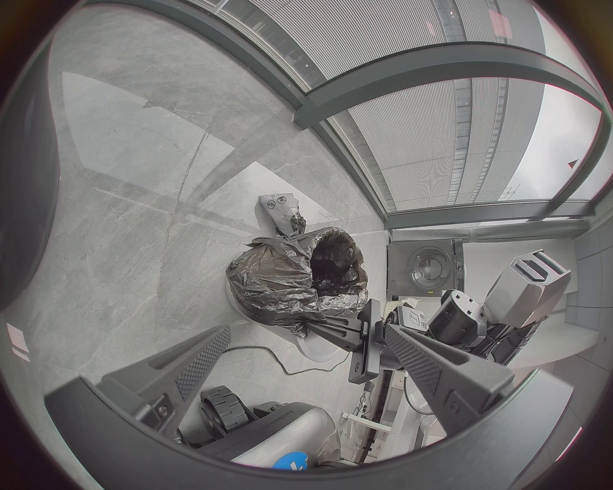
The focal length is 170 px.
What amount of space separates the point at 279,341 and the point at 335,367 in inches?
18.85

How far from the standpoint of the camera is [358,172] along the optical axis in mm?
1020

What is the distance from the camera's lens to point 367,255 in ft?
3.823

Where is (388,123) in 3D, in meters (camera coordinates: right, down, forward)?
(0.404, -0.602, 0.654)

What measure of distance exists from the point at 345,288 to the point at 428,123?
915 mm

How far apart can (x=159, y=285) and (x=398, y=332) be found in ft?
1.205

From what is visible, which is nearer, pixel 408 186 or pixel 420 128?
pixel 420 128

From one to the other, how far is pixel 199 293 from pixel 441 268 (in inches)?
74.03

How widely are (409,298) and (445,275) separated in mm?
426

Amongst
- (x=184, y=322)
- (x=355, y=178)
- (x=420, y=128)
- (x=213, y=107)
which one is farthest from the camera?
(x=355, y=178)

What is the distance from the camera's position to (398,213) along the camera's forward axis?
158.6cm

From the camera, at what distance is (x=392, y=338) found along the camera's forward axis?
8.4 cm

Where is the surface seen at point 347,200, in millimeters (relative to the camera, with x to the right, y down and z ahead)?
(233, -258, 931)

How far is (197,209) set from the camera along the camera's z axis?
31.3 centimetres

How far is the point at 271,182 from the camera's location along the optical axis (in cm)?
48.6

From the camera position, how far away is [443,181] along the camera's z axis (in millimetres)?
981

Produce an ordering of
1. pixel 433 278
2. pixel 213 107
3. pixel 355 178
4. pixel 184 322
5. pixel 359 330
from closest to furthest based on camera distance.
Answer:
pixel 359 330 < pixel 184 322 < pixel 213 107 < pixel 355 178 < pixel 433 278

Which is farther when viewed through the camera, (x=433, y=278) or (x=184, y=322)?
(x=433, y=278)

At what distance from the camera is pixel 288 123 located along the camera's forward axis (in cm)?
56.0

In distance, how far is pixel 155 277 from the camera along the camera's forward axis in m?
0.237

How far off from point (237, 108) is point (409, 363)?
624 mm

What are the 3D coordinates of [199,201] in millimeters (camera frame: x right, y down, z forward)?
(-235, -95, 315)

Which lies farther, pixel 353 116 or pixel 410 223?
pixel 410 223
